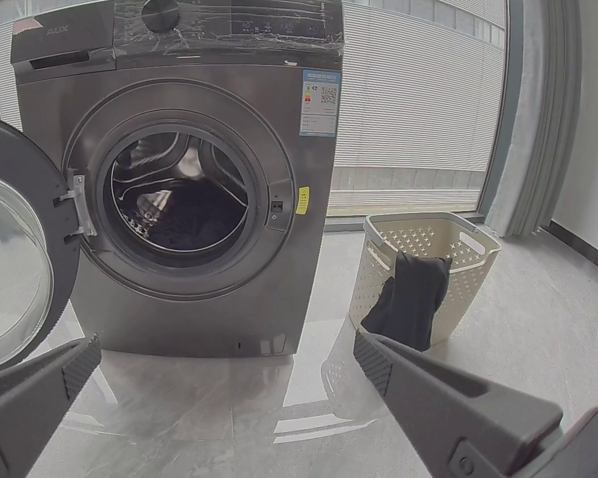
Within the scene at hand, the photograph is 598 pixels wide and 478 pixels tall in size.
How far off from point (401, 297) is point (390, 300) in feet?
0.129

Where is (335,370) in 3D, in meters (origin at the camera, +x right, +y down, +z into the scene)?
(0.113, 0.366, 0.747)

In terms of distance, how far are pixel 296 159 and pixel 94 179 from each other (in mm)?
375

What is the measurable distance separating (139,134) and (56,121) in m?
0.161

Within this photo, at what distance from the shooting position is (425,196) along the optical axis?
1.635 m

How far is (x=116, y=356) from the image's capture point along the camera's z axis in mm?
618

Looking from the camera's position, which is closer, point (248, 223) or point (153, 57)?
point (153, 57)

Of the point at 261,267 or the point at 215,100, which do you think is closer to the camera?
the point at 215,100

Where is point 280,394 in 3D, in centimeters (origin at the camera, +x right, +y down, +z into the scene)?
(-3.0, 39.7, 65.7)

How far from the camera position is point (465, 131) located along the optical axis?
4.920 feet

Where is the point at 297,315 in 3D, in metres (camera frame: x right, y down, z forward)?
(0.000, 0.187, 0.670)

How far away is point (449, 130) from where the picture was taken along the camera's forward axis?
1.457 metres

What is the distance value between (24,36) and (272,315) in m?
0.775

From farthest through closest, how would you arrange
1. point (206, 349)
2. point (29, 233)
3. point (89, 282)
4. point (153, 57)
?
point (206, 349), point (89, 282), point (153, 57), point (29, 233)

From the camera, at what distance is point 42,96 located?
0.279 m

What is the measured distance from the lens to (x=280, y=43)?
352 mm

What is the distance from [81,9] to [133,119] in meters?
0.213

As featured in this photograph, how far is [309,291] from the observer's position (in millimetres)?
637

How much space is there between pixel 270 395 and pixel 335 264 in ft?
2.159

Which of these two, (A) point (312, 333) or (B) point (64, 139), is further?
(A) point (312, 333)

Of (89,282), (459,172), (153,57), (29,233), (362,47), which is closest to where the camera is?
(29,233)

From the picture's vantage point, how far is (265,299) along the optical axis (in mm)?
616

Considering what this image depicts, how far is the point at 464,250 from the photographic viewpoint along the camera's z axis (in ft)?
2.838
